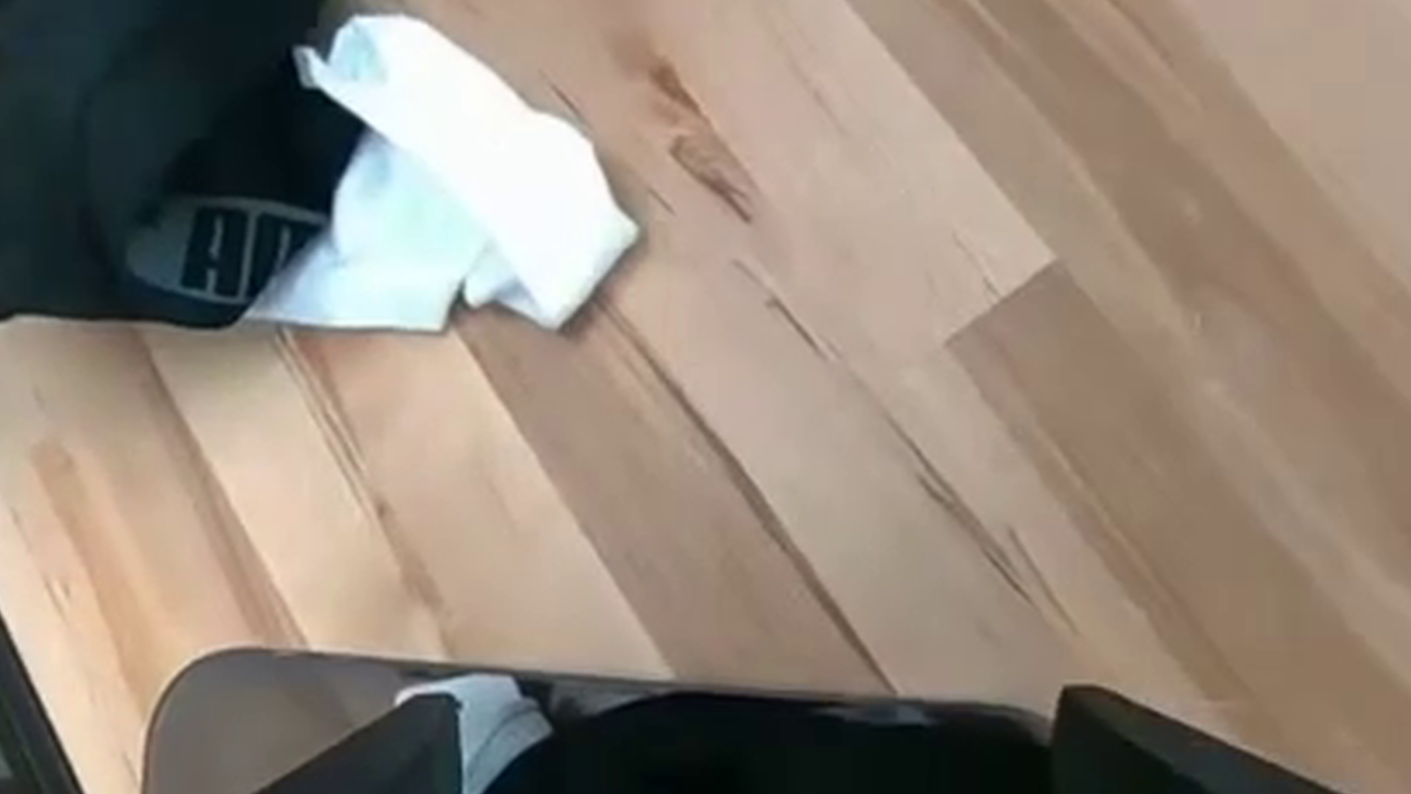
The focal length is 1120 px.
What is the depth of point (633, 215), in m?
0.297
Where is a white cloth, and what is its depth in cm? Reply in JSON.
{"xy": [477, 208], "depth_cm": 28.6}
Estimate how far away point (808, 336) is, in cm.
28.0
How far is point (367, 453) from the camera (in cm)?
32.1
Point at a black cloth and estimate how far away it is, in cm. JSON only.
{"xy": [132, 108], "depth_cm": 28.0}
